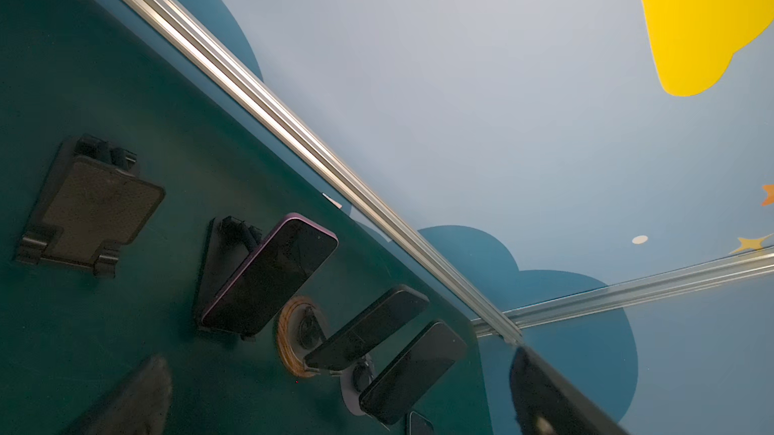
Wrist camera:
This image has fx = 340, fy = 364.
nearer of the purple-edged phone at (298,245) and the phone stand at (234,237) = the purple-edged phone
